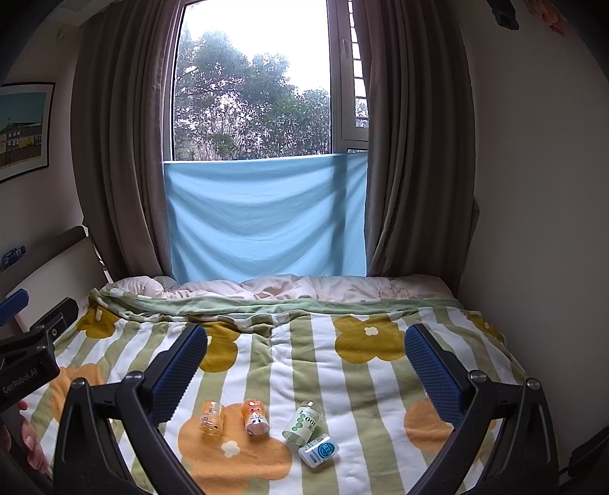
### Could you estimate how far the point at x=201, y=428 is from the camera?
0.410 m

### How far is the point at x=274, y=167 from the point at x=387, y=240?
0.638 m

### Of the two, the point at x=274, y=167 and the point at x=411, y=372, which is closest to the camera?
The point at x=411, y=372

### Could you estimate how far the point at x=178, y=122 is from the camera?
0.991 m

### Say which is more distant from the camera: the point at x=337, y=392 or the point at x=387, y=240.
The point at x=387, y=240

